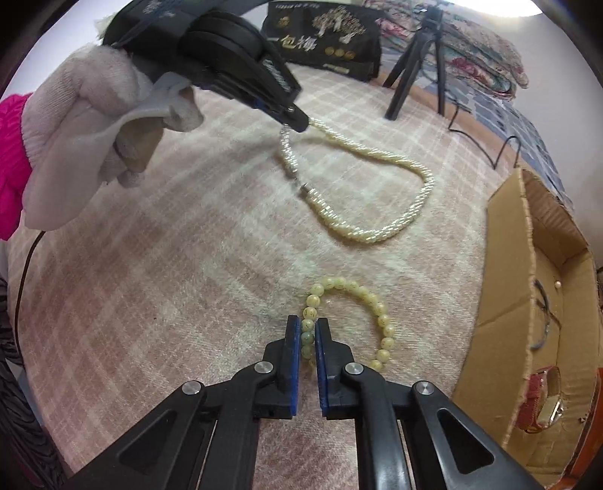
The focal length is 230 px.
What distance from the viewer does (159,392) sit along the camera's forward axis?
0.106 meters

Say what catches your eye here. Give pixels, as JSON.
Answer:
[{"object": "open cardboard box", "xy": [528, 271]}, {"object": "pale yellow bead bracelet", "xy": [361, 297]}, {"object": "red-strap watch", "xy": [543, 399]}]

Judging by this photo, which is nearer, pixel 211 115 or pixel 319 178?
pixel 319 178

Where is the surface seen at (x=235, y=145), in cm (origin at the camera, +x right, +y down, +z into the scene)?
(-6.6, -11.2, 19.7)

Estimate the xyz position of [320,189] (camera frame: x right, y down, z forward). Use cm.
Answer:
(1.3, -5.7, 17.6)

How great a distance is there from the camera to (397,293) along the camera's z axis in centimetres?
14.2

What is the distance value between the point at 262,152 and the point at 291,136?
0.038 meters

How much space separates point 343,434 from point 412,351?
66mm

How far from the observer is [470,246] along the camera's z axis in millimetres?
163

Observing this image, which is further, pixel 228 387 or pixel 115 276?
pixel 115 276

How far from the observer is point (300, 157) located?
0.630 feet

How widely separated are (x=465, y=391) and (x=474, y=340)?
0.039 meters

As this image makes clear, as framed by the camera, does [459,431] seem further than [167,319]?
No

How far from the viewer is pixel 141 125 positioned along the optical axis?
0.092 metres

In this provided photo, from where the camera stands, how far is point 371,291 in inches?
5.54

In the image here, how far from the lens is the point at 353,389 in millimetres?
67

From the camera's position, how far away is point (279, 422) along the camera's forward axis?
107 mm

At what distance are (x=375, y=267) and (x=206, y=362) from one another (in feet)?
0.401
